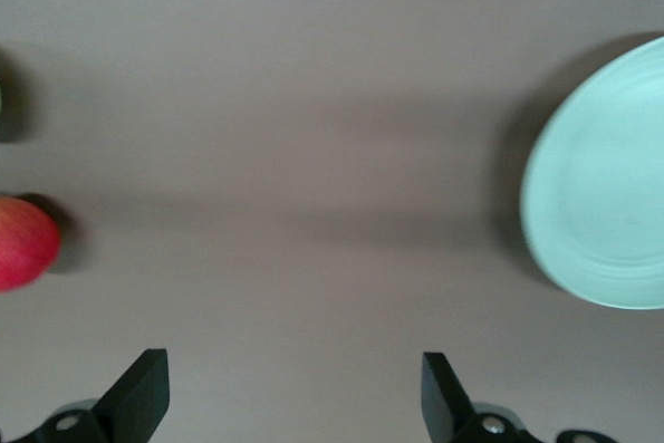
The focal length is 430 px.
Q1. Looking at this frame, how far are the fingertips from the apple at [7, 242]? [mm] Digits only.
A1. 287

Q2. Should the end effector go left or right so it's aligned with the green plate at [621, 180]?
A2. right

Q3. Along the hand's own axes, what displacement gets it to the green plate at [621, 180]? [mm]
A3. right: 248 / up: 58 / forward: 185

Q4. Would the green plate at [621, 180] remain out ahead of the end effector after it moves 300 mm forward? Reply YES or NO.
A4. NO

